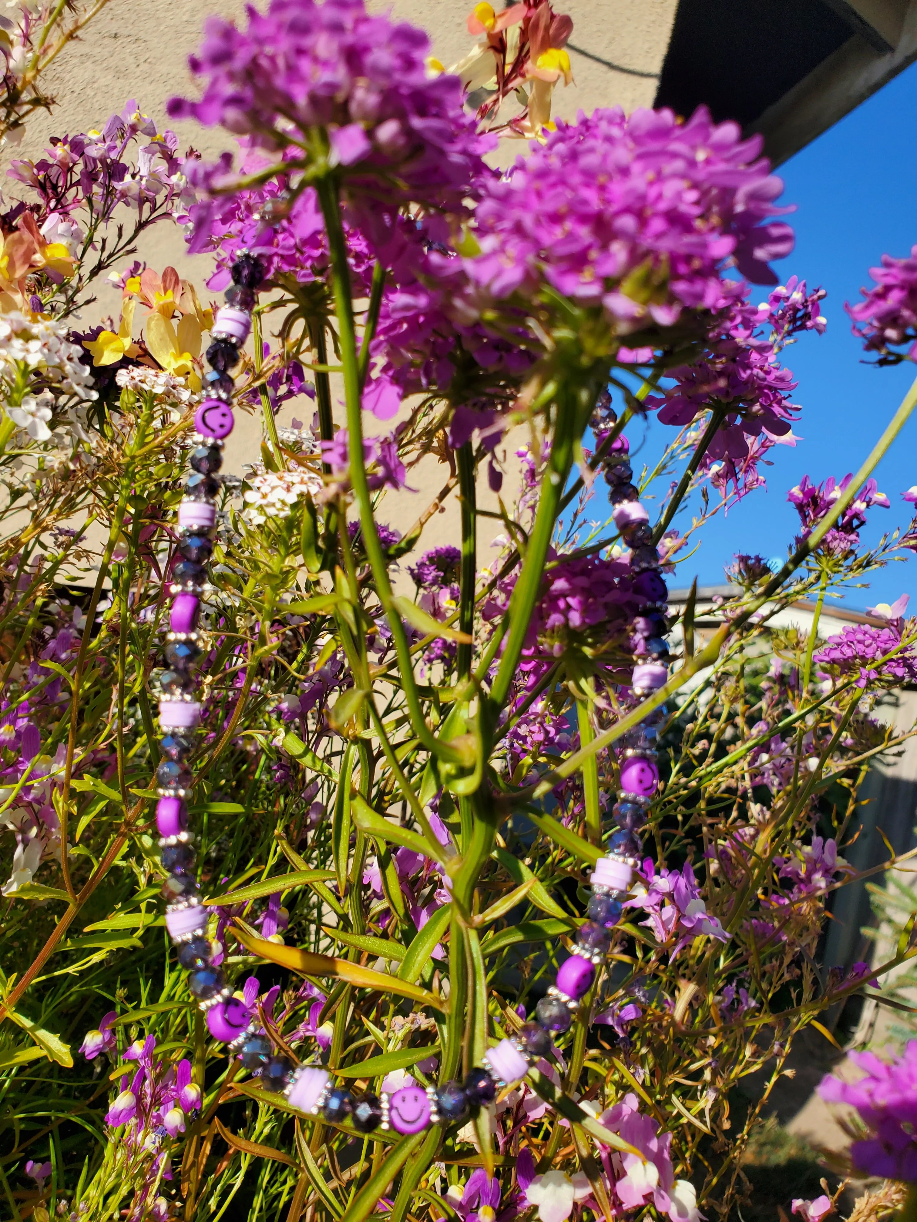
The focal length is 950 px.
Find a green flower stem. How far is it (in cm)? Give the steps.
Pixel: (361, 467)
Edges: (322, 178), (429, 750)
Apparent size = sqrt((429 - 322)^2 + (750 - 178)^2) = 582 px
Physical size ≈ 10.8 cm
Distance = focal length * physical size / apparent size = 950 * 10.8 / 582 = 17.6 cm
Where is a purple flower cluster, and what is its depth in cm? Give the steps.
Pixel: (632, 215)
Edges: (478, 232), (779, 193)
Apparent size = sqrt((779 - 478)^2 + (232 - 193)^2) = 304 px
Physical size ≈ 5.1 cm
Distance = focal length * physical size / apparent size = 950 * 5.1 / 304 = 15.9 cm
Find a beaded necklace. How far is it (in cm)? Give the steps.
Pixel: (180, 785)
Edges: (247, 253), (455, 1121)
Apparent size = sqrt((455 - 247)^2 + (1121 - 253)^2) = 893 px
Physical size ≈ 21.6 cm
Distance = focal length * physical size / apparent size = 950 * 21.6 / 893 = 23.0 cm
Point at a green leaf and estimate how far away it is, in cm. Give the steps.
Pixel: (272, 886)
Edges: (204, 903), (333, 870)
Apparent size = sqrt((333 - 204)^2 + (903 - 870)^2) = 133 px
Physical size ≈ 3.6 cm
Distance = focal length * physical size / apparent size = 950 * 3.6 / 133 = 25.7 cm
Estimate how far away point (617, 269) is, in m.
0.155
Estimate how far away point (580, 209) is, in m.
0.158
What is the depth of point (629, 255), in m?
0.155
